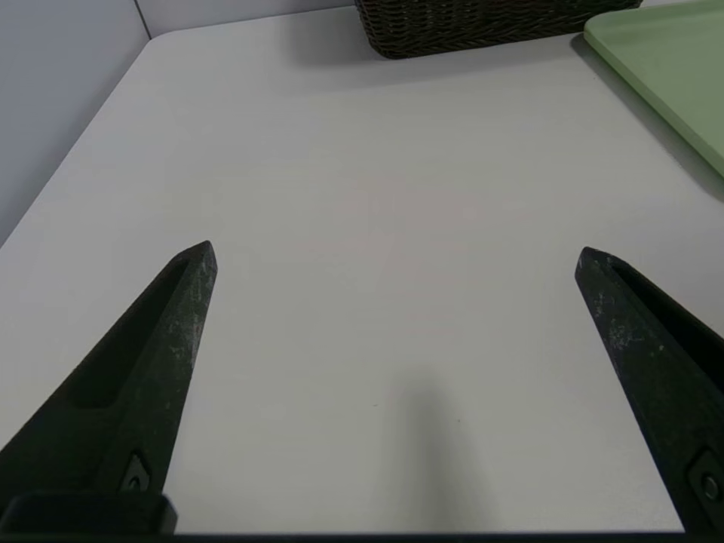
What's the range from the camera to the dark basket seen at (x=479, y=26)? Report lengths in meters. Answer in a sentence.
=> The dark basket seen at (x=479, y=26) is at a depth of 0.420 meters.
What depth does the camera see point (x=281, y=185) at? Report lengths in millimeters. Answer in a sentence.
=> Looking through the camera, point (x=281, y=185) is about 314 millimeters away.
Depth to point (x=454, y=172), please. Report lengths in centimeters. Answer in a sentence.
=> From the lens, point (x=454, y=172) is about 30.2 centimeters away.
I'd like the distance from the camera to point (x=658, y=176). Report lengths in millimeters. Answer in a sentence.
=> The distance from the camera to point (x=658, y=176) is 277 millimeters.
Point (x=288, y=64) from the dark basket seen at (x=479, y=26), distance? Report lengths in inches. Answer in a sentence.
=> A string stretched from point (x=288, y=64) to the dark basket seen at (x=479, y=26) would measure 6.9 inches.
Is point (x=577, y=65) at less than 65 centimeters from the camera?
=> yes
